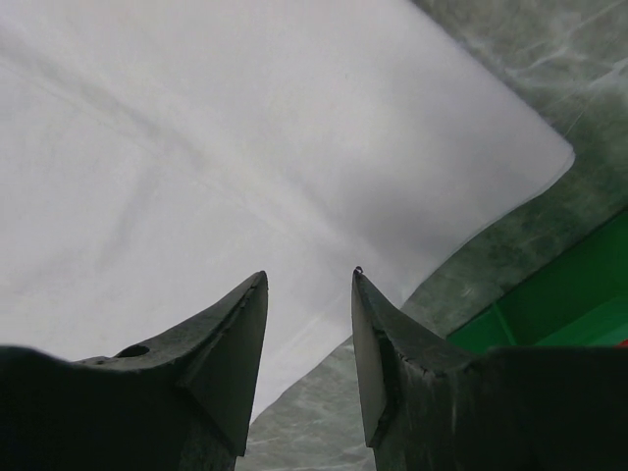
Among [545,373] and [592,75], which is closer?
[545,373]

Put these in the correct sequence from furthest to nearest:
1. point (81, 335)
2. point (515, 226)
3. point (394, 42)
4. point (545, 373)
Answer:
1. point (81, 335)
2. point (515, 226)
3. point (394, 42)
4. point (545, 373)

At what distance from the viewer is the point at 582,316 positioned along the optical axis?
0.160 meters

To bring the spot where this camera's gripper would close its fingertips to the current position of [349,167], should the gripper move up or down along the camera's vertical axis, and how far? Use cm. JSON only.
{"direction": "up", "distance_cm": 5.0}

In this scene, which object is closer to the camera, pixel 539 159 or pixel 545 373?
pixel 545 373

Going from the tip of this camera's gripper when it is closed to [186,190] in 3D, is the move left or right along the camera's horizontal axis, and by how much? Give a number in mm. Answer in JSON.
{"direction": "left", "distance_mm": 64}

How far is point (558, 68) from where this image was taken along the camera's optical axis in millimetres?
158

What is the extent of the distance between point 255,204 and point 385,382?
144 mm

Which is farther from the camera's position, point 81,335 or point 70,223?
point 81,335

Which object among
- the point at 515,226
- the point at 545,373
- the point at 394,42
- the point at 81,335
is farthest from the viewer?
the point at 81,335

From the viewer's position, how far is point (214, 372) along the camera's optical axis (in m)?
0.080

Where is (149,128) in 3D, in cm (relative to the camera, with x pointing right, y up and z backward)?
(-8.1, 5.0, -18.1)

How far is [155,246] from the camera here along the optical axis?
217mm

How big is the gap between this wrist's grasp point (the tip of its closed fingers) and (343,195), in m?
0.060

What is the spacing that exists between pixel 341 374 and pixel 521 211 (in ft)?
0.513

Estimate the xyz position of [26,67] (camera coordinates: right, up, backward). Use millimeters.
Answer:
(-131, 74, -170)

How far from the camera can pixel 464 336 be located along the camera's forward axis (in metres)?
0.226

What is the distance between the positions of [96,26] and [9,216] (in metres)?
0.123

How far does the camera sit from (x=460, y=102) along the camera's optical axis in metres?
0.167

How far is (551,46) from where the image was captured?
0.153 metres

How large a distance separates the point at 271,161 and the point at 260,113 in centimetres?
2.3

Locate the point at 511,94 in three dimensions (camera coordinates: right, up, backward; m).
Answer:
(0.081, 0.059, -0.163)

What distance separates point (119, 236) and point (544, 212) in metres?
0.227

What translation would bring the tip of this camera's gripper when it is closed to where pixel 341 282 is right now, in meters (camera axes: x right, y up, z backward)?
(0.017, -0.009, -0.073)

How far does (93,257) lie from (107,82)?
10.4cm

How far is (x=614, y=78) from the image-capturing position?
0.519 feet

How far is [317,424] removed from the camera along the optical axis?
0.298 m
